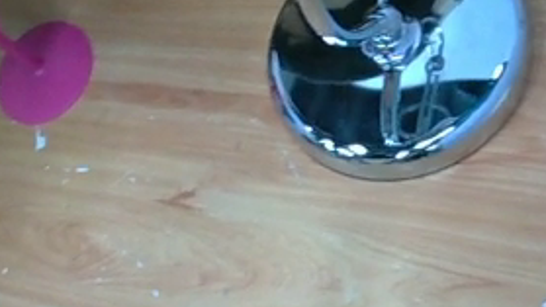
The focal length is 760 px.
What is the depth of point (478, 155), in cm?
40.0
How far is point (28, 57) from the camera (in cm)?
48.9
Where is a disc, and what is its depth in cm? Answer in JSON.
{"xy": [40, 83], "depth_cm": 49.9}
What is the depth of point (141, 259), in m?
0.444
